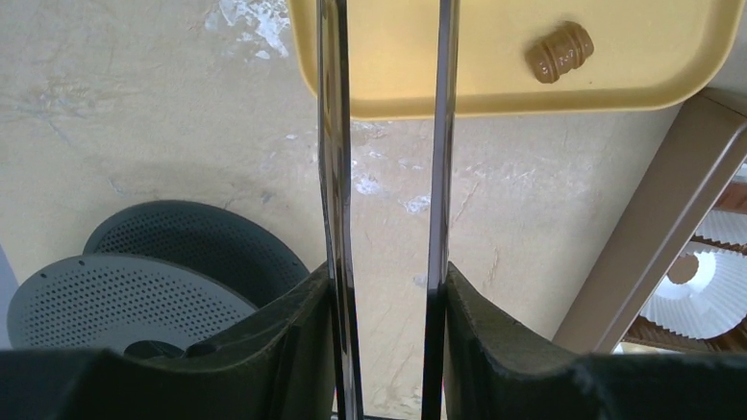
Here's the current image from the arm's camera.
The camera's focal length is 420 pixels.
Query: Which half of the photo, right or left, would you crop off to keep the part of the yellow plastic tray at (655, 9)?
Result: left
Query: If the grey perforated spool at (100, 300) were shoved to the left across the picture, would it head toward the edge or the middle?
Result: the edge
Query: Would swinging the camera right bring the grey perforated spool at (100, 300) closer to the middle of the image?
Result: no
